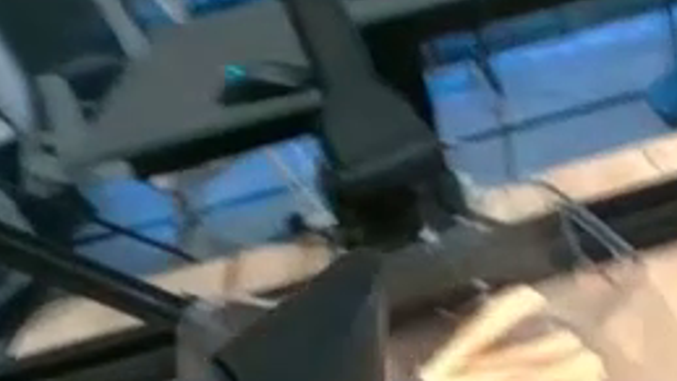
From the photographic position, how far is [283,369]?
7.4 cm

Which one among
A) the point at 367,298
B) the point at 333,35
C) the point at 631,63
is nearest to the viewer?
the point at 367,298

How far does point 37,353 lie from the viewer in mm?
757

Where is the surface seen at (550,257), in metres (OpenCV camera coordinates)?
(0.166, 0.052, 0.644)

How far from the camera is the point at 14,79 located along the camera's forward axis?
2323mm

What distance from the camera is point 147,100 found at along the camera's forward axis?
1207 millimetres

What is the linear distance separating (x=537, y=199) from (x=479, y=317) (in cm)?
17.9

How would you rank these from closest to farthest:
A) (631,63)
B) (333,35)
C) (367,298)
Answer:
(367,298) → (333,35) → (631,63)

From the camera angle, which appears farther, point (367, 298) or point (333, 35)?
point (333, 35)

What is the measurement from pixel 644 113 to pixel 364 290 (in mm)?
2889

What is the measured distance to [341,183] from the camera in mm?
607

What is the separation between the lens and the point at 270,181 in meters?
2.906

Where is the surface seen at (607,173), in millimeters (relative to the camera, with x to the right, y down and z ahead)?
(247, -15, 748)

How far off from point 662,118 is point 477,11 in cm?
193.9

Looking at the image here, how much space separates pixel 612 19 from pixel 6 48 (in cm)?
235.3

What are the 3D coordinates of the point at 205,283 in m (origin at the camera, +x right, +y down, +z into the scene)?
(-0.116, 0.084, 0.817)

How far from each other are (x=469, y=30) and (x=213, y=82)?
382mm

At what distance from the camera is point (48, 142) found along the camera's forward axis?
2.288 m

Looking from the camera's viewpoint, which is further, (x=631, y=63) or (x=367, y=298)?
(x=631, y=63)

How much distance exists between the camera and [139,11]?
302.2 cm

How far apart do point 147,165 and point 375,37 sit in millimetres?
317

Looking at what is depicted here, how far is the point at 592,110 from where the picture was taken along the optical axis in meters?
2.914
